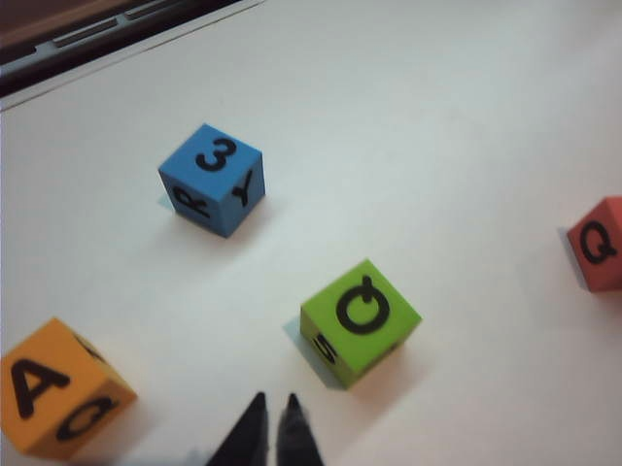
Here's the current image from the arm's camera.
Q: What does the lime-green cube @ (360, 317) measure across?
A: 0.062 meters
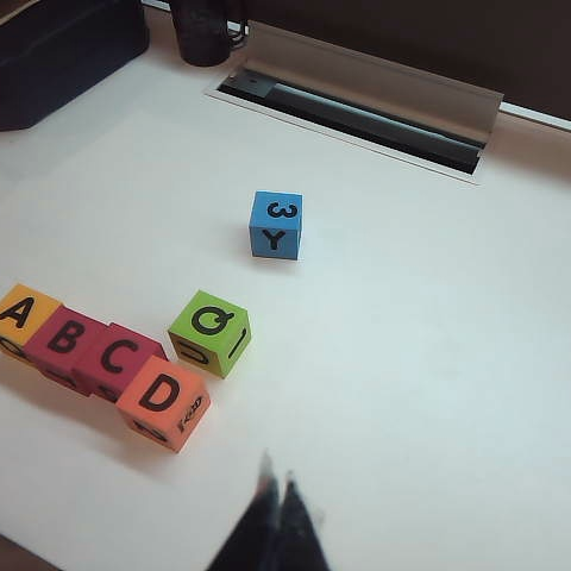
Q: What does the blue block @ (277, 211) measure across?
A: 0.052 meters
